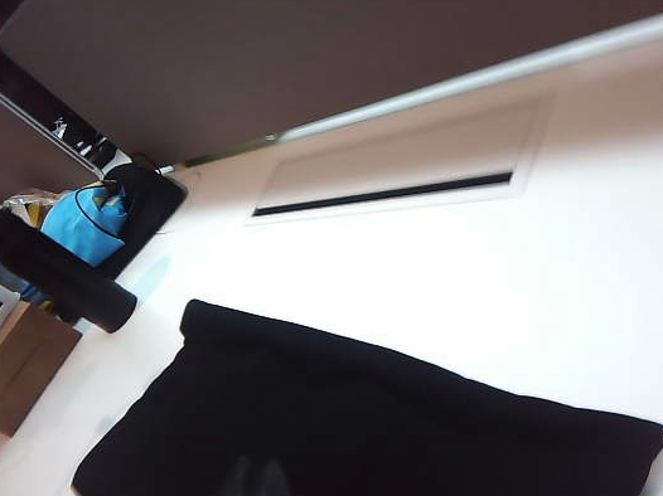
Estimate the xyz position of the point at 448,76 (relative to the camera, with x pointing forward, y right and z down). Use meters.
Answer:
(0.596, 0.119, -0.176)

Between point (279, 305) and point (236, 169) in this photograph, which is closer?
point (279, 305)

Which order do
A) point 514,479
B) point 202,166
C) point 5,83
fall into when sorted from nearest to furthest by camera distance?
1. point 514,479
2. point 202,166
3. point 5,83

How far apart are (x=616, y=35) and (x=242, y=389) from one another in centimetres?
46.8

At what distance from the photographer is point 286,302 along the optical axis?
59.8 centimetres

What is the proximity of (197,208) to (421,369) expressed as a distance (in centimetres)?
58.7

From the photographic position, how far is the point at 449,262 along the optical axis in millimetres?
488

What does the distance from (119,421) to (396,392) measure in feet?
1.178

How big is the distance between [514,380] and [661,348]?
0.088 m

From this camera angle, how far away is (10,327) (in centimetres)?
82.1

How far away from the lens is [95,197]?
97.0cm

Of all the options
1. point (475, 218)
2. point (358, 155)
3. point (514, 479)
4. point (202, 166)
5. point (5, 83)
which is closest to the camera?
point (514, 479)

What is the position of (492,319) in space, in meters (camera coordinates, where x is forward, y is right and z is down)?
(0.425, 0.118, 0.053)

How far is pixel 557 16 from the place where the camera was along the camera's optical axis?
49.1 centimetres

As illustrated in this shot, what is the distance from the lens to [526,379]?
1.246ft

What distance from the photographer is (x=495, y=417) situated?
1.166ft

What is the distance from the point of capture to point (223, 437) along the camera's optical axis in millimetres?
516

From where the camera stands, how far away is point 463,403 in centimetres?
37.3

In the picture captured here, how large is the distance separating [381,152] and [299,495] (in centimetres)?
38.6

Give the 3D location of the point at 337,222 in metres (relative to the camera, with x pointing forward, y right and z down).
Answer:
(0.629, 0.006, -0.028)

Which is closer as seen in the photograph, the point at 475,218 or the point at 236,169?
the point at 475,218

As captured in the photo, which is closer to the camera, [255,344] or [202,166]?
[255,344]

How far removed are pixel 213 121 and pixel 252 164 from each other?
0.280ft
